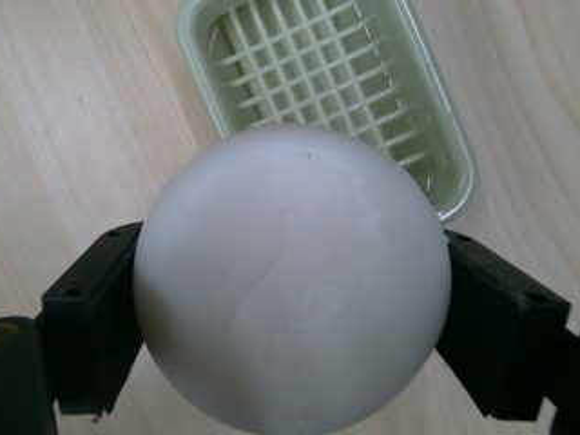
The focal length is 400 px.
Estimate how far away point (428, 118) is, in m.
0.15
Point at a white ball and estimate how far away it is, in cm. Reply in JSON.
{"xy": [292, 269], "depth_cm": 6.9}
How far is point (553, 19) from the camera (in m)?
0.17
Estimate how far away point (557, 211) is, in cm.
17.6
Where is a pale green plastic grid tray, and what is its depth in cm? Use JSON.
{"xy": [318, 62], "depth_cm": 16.2}
